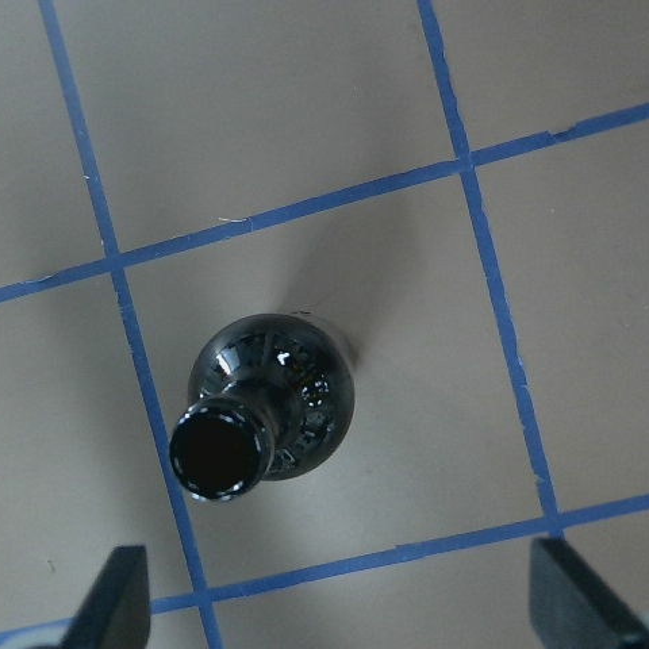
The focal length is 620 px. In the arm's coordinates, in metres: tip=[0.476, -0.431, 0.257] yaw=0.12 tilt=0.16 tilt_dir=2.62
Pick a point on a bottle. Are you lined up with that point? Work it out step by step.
Bottle: pixel (256, 365)
Where the gripper would land: (359, 413)
Offset right in the picture ~ -0.037 m
Offset up in the picture ~ 0.044 m
Picture right, in the arm's axes = (cos(yaw), sin(yaw)) = (cos(0.12), sin(0.12)) = (0.993, 0.120)
Picture up, in the arm's axes = (-sin(yaw), cos(yaw)) = (-0.120, 0.993)
Move = offset right * picture right + offset up * picture up = -0.037 * (0.993, 0.120) + 0.044 * (-0.120, 0.993) = (-0.042, 0.039) m
Goal = tip + move = (0.476, -0.431) + (-0.042, 0.039) = (0.434, -0.392) m
Distance to move = sqrt((-0.042)**2 + 0.039**2) = 0.057 m
Lined up (within 0.02 m)? 0.057 >= 0.02, so no
